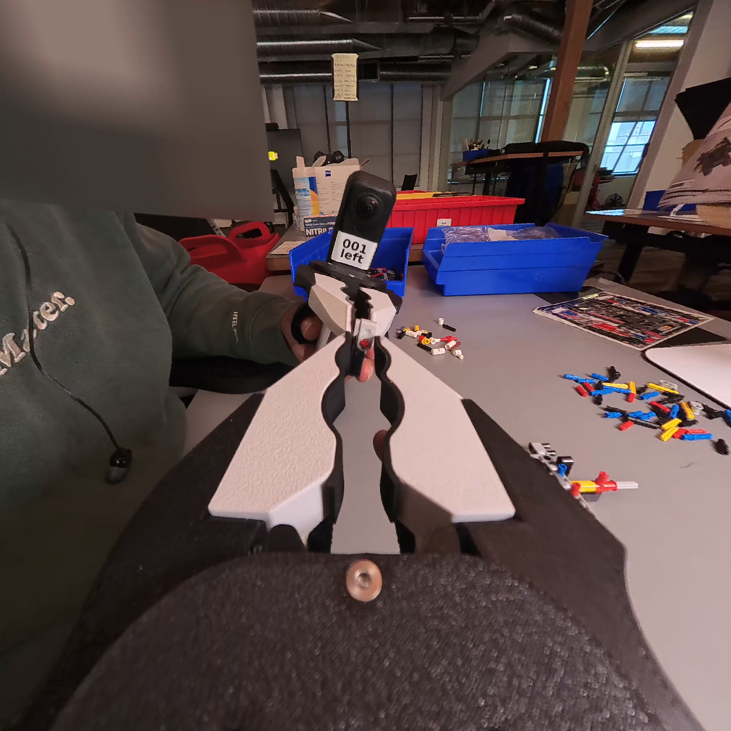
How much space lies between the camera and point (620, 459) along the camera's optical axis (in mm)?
251

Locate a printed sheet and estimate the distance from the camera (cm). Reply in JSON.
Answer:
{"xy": [621, 320], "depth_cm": 48.0}

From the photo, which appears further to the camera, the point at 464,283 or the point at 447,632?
the point at 464,283

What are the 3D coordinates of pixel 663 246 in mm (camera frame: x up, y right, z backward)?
(634, 1583, -1630)

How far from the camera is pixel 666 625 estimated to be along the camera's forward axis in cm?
15.9

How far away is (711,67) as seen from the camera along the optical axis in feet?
10.98

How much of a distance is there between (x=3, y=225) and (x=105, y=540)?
0.20 metres

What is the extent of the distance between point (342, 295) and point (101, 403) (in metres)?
0.19

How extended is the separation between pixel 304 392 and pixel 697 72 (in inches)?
231.54

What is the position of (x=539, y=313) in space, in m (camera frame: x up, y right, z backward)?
(0.087, 0.292, -0.514)

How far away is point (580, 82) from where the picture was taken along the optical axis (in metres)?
4.99

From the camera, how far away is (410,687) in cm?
3.9

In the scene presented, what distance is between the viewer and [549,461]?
23.4 centimetres

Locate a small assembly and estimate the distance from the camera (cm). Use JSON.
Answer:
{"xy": [585, 486], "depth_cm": 21.4}

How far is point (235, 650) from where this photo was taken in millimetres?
42

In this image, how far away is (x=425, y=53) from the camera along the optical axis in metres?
4.99

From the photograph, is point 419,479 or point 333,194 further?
point 333,194

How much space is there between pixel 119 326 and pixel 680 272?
8.295 ft
